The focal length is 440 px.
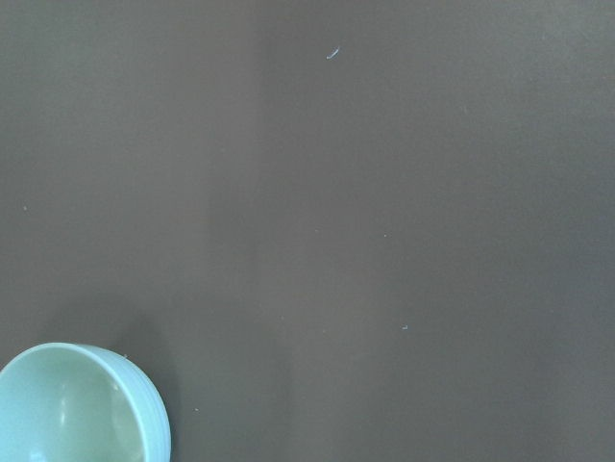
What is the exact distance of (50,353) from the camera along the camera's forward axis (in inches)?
10.77

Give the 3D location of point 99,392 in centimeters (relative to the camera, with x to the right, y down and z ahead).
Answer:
(-14.5, 11.2, 30.7)

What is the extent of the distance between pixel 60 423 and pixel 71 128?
0.728 ft

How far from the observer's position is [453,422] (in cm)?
24.7

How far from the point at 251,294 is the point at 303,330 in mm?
42

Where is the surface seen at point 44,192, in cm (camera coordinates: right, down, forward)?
(-21.3, -3.0, 35.9)

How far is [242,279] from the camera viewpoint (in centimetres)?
29.6

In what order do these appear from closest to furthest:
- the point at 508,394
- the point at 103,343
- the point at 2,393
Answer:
the point at 508,394 < the point at 2,393 < the point at 103,343

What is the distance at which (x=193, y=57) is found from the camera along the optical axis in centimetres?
32.7

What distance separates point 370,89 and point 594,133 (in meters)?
0.128

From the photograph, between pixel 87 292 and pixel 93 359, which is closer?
pixel 93 359

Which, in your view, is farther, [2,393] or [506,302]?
[2,393]

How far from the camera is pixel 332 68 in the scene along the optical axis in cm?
29.1

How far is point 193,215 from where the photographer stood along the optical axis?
1.027 feet

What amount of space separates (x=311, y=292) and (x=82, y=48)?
10.91 inches

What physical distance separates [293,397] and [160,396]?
3.84 inches

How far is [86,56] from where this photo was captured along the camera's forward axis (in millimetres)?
360

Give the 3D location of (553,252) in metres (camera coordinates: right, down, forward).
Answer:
(0.132, 0.012, 0.240)

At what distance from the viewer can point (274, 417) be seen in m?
0.280

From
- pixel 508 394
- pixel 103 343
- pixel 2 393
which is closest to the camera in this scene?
pixel 508 394

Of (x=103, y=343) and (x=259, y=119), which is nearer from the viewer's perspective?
(x=259, y=119)

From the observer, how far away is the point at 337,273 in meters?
0.276

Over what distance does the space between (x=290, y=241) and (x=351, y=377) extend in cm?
9.2
